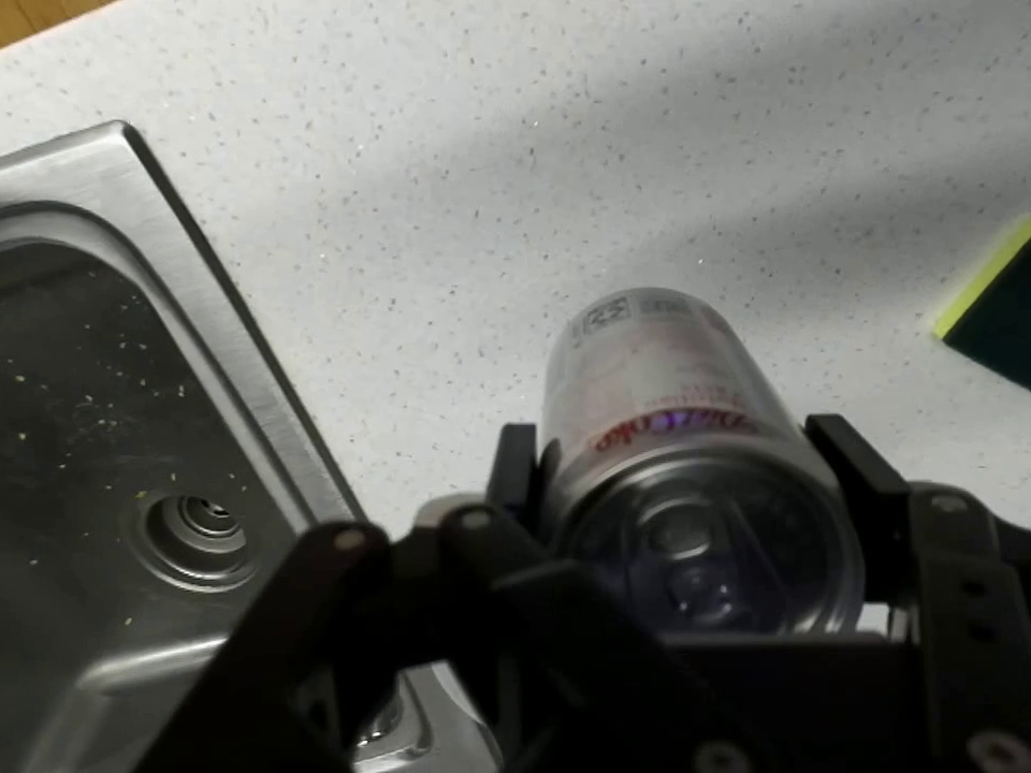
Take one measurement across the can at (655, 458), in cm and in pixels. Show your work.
Actual size: about 5.1 cm
Opposite edges: (545, 456), (825, 462)
Apparent size = sqrt((825 - 545)^2 + (462 - 456)^2) = 280 px
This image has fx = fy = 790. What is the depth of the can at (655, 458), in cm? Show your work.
Distance from the camera = focal length * actual size / apparent size = 790 * 5.1 / 280 = 14.4 cm
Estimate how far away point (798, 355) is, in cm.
39.8
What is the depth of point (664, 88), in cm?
34.3
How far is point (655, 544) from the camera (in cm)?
13.9
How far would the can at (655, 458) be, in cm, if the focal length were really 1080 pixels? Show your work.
Distance from the camera = focal length * actual size / apparent size = 1080 * 5.1 / 280 = 19.7 cm
